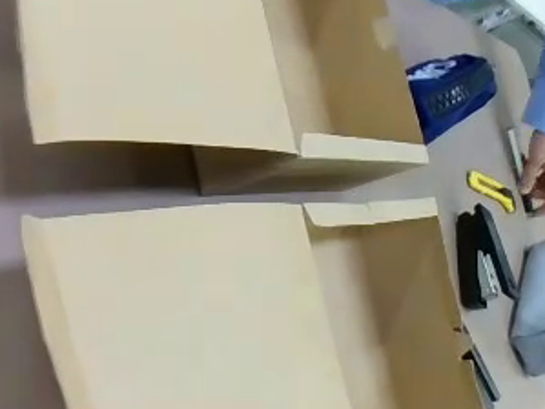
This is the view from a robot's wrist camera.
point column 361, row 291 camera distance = 56cm
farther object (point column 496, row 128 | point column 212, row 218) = point column 496, row 128
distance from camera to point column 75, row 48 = 27cm
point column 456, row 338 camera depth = 52cm
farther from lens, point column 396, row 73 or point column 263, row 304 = point column 396, row 73
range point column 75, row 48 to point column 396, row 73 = 34cm
